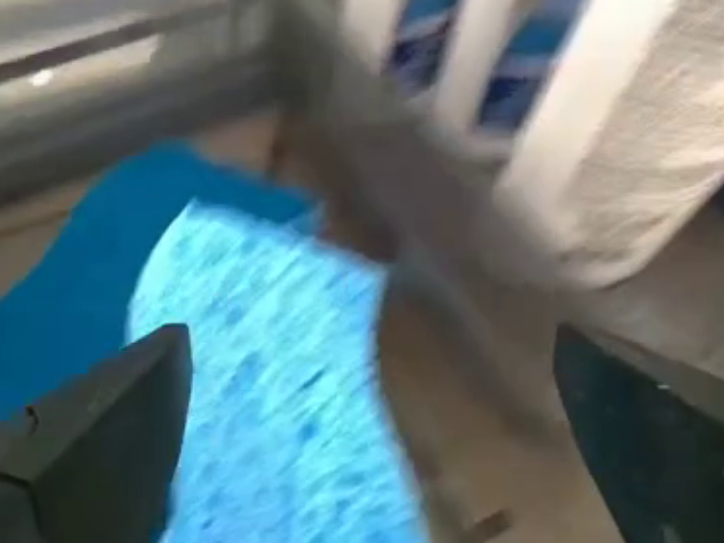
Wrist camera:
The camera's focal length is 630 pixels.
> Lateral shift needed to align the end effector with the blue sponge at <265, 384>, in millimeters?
left: 22 mm
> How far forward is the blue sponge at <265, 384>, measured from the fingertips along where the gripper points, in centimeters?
3.9 cm
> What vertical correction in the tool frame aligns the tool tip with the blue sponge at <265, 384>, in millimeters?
down: 35 mm
